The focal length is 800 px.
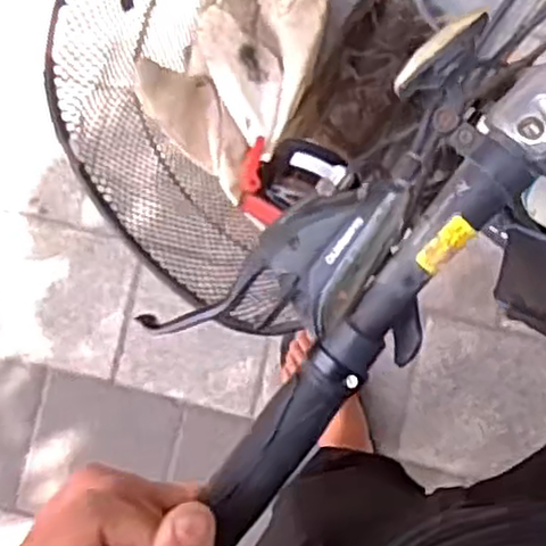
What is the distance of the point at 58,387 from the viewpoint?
4.836 ft

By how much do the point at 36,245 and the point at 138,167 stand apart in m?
0.994

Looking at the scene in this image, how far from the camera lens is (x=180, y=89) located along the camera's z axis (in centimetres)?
57.3

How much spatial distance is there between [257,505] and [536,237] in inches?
9.80

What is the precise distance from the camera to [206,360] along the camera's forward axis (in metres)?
1.441

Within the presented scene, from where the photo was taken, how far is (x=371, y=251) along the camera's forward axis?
1.274 feet

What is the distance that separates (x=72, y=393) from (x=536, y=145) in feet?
4.051

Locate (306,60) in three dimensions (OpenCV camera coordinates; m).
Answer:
(0.025, -0.157, 0.579)

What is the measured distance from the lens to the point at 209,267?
0.522 meters

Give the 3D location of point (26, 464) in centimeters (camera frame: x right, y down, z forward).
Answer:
(-40.7, 31.5, 147.4)

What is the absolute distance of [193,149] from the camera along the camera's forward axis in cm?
58.8

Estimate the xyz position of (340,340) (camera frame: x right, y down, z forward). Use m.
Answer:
(0.034, 0.032, 0.392)

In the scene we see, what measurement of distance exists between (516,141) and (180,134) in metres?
0.281

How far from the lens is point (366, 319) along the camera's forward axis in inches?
15.41

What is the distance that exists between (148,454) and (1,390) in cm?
27.3

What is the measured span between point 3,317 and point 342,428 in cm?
62.4

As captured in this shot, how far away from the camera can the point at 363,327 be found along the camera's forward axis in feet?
1.287

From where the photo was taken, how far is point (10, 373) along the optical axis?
4.783 feet
